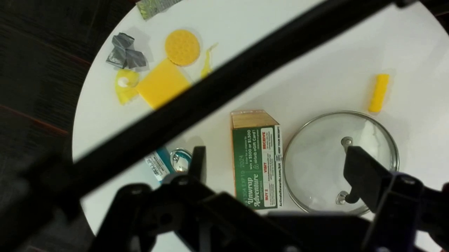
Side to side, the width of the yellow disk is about 4.8 cm.
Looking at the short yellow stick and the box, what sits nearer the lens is the box.
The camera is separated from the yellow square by 36.4 cm.
